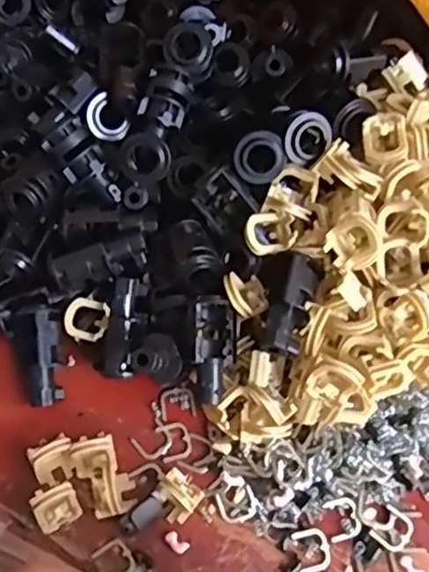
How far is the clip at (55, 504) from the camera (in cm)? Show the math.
Endpoints: (33, 515), (76, 496)
Actual size ~ 2.3 cm
Size in the image = sqrt((76 - 33)**2 + (515 - 496)**2) = 47 px
Focal length ~ 610 px
Depth = focal length * actual size / size in the image = 610 * 2.3 / 47 = 29.9 cm
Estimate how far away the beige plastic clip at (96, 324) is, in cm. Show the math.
Endpoints: (63, 319), (109, 319)
Actual size ~ 2.5 cm
Size in the image = 109 - 63 = 46 px
Depth = focal length * actual size / size in the image = 610 * 2.5 / 46 = 33.2 cm
